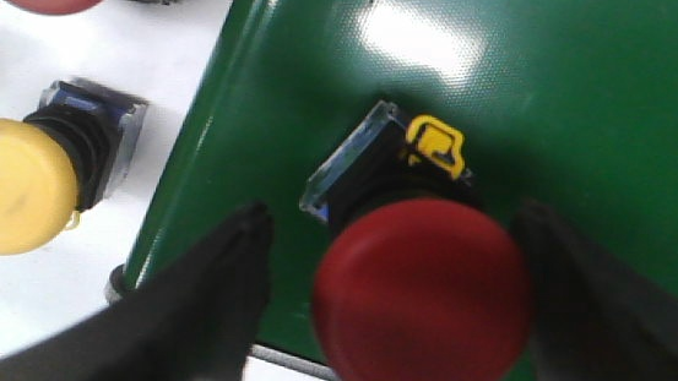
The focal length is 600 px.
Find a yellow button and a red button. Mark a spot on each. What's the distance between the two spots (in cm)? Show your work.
Yellow button: at (39, 188), depth ~ 16.2 cm
Red button: at (423, 288), depth ~ 10.3 cm
Difference in the image plane ~ 10.0 cm
Depth difference = 16.2 - 10.3 = 5.9 cm
Total distance = sqrt(difference in the image plane**2 + depth difference**2) = sqrt(10.0**2 + 5.9**2) = 11.6 cm
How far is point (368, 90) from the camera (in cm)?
16.8
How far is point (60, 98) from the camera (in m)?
0.21
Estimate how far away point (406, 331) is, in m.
0.10
